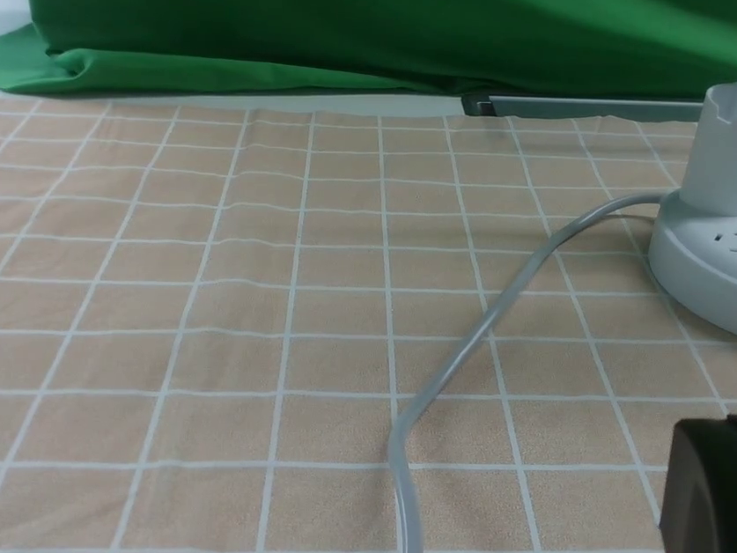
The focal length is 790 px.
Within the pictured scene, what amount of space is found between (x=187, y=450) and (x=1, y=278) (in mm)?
155

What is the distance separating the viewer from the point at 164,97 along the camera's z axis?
1.919 feet

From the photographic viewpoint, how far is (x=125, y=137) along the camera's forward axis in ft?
1.738

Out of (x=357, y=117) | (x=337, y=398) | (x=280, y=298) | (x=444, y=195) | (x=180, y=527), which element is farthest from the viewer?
(x=357, y=117)

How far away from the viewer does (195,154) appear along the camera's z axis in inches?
20.23

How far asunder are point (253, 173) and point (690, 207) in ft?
0.844

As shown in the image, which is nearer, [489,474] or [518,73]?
[489,474]

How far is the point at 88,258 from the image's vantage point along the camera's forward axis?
0.417m

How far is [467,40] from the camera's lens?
1.928ft

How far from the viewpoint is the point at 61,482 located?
11.73 inches

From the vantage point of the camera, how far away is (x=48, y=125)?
0.541 meters

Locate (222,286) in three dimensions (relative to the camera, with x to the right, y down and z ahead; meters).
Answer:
(-0.072, 0.005, 0.399)

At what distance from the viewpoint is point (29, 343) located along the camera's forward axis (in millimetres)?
360

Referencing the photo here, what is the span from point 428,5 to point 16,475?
419mm

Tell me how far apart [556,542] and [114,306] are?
0.228 meters

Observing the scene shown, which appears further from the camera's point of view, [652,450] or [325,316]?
[325,316]

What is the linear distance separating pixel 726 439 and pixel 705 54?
1.833ft

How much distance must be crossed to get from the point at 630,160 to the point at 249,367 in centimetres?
31.0

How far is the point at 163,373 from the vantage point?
13.60 inches

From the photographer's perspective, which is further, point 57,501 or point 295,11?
point 295,11

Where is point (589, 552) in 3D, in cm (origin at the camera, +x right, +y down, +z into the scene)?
(7.7, 9.6, 27.3)

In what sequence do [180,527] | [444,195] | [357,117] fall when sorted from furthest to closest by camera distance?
[357,117] > [444,195] > [180,527]

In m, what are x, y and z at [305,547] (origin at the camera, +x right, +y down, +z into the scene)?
(-0.022, 0.093, 0.275)
